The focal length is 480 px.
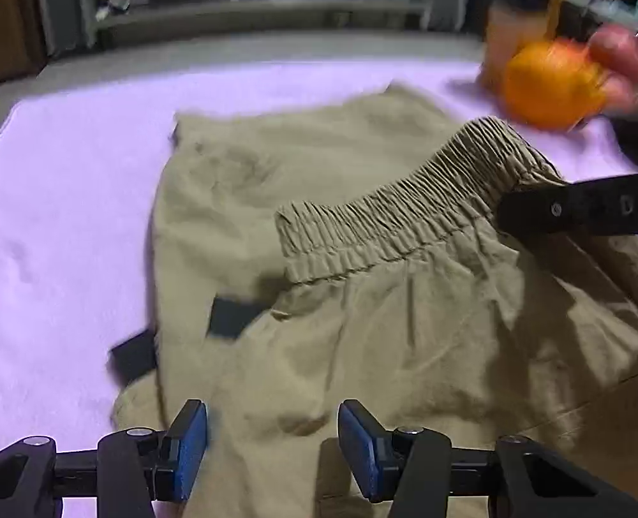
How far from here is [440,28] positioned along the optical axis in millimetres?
2248

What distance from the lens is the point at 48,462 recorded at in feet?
0.250

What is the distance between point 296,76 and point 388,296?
1.312ft

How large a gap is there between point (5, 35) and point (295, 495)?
227.7 centimetres

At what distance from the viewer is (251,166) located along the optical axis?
31.9 cm

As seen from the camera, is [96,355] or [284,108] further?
[284,108]

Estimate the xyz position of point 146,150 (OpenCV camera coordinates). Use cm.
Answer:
(-14.5, -9.5, 37.8)

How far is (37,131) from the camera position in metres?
0.419

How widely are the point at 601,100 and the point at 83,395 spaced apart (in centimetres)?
49.9

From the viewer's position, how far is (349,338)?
0.182 m

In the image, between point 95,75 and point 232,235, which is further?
point 95,75

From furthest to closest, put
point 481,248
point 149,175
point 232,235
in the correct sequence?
point 149,175, point 232,235, point 481,248

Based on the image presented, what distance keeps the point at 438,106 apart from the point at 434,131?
5.0cm

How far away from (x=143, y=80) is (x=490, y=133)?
453 mm

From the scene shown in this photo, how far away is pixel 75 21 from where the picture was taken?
1807 mm

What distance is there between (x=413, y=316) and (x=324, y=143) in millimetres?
202

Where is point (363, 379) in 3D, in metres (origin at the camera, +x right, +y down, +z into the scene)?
(0.017, 0.045, 0.174)

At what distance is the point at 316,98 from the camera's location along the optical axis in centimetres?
47.1

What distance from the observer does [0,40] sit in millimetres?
1603

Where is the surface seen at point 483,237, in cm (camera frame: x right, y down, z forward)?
(7.4, -1.0, 20.6)

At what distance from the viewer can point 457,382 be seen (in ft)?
0.576

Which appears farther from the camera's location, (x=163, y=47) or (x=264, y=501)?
(x=163, y=47)

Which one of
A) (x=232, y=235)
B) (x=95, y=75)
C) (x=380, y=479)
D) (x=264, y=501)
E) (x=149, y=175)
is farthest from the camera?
(x=95, y=75)
